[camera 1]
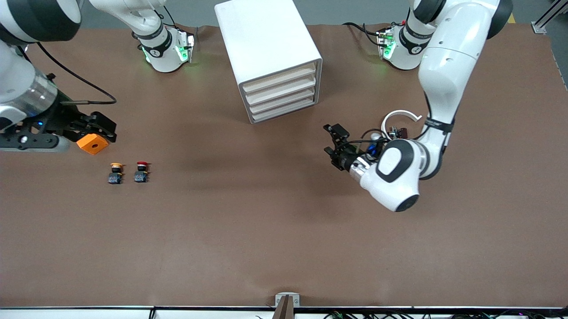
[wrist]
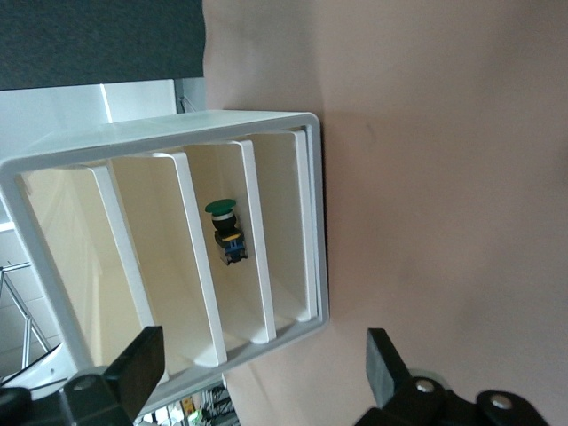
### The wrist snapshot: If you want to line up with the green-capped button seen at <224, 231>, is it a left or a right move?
Left.

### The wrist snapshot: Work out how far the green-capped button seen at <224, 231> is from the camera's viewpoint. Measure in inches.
About 16.6 inches.

